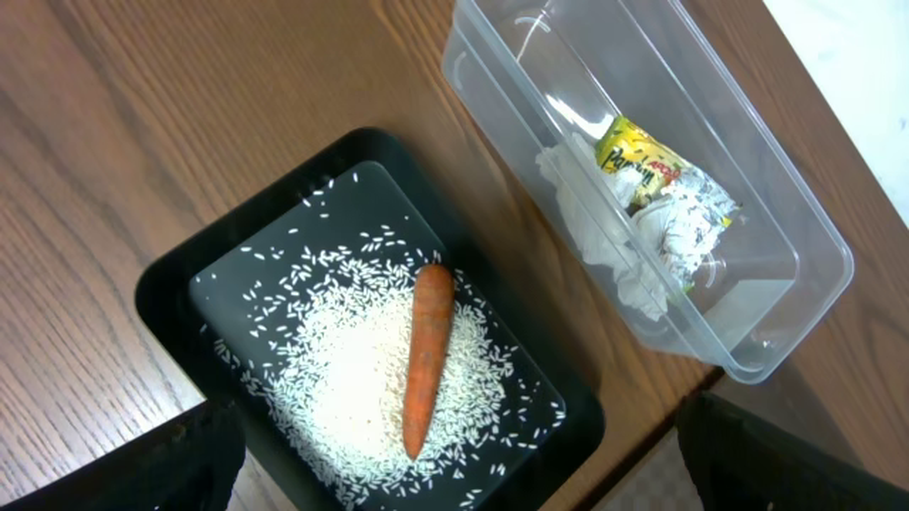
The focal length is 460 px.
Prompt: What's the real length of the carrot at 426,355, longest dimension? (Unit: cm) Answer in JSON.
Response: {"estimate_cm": 13}

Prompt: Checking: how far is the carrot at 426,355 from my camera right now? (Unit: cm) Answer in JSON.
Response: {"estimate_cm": 31}

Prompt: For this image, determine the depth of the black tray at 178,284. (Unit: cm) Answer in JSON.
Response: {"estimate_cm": 29}

